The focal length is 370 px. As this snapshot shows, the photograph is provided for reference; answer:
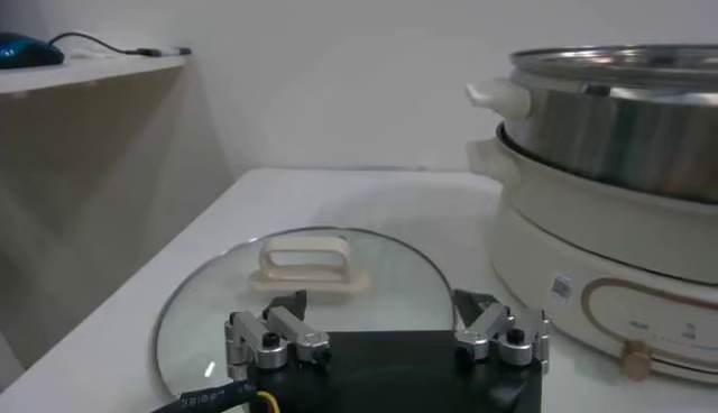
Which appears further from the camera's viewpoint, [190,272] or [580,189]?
[190,272]

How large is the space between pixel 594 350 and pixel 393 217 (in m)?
0.290

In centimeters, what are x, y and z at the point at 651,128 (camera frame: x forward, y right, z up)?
(21.8, 17.3, 4.9)

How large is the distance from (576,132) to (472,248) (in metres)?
0.220

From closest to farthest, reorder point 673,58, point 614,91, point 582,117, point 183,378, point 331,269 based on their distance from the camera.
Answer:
point 614,91 → point 582,117 → point 183,378 → point 331,269 → point 673,58

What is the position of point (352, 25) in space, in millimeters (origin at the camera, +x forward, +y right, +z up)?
(593, -16, 298)

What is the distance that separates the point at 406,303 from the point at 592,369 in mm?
161

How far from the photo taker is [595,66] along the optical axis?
0.232 m

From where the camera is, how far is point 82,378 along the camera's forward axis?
0.295 metres

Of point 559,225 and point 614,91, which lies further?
point 559,225

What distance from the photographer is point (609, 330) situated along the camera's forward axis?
0.279m

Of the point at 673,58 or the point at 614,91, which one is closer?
the point at 614,91

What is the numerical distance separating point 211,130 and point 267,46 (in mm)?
195

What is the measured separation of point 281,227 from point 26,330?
101.9 cm

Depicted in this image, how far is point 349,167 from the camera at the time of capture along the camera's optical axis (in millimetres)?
704

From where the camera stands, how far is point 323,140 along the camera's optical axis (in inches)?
27.04

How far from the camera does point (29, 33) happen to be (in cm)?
65.8

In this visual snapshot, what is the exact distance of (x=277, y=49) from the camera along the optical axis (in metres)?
0.624

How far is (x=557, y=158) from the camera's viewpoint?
277 mm

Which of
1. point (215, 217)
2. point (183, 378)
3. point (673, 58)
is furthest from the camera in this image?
point (215, 217)

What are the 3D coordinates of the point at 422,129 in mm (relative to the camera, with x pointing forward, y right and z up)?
(656, 106, 143)

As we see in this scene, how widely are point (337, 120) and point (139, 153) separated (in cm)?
41.0

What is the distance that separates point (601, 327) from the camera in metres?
0.282
